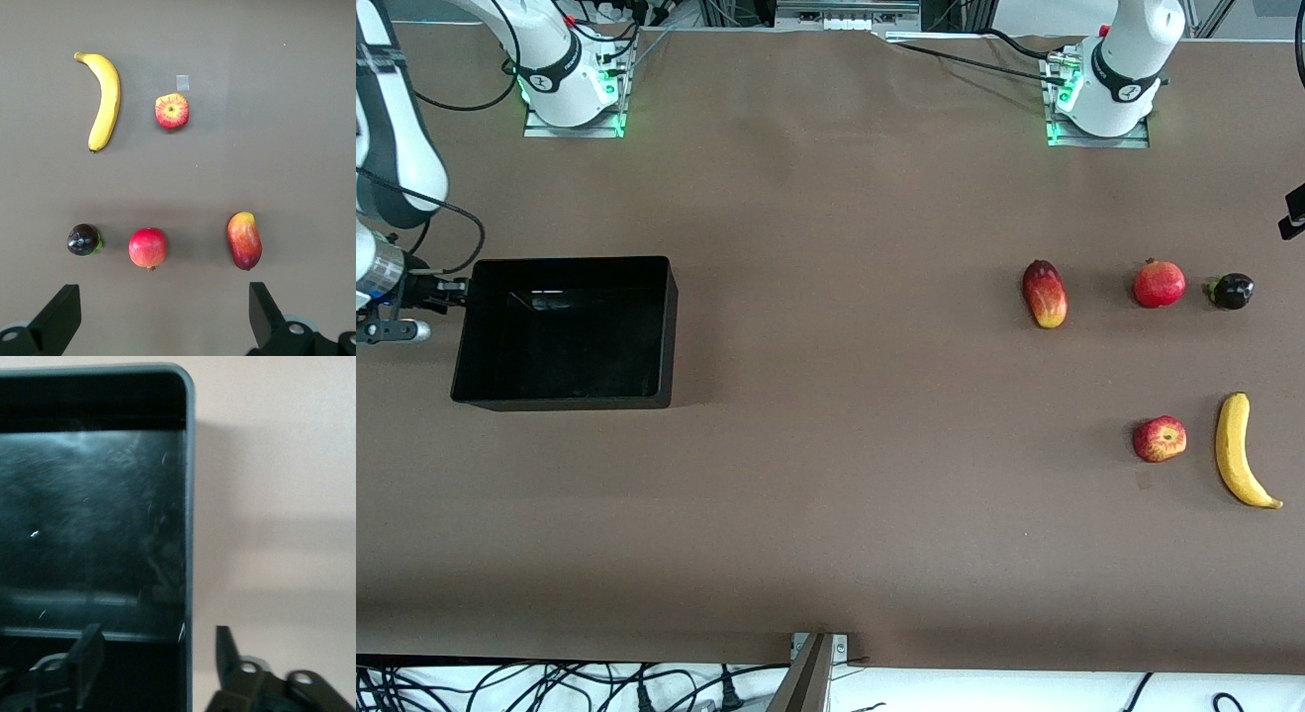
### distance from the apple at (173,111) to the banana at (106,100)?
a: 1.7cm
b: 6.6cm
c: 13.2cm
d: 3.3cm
c

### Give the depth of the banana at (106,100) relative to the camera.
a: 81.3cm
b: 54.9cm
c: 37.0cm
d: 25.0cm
b

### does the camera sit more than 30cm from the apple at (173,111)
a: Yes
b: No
a

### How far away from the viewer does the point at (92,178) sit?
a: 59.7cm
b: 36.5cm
a

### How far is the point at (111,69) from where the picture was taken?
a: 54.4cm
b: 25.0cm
a

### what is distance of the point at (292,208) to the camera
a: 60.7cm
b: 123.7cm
a

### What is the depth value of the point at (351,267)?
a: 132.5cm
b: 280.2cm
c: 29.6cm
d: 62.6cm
d

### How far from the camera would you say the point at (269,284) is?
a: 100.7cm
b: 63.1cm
b

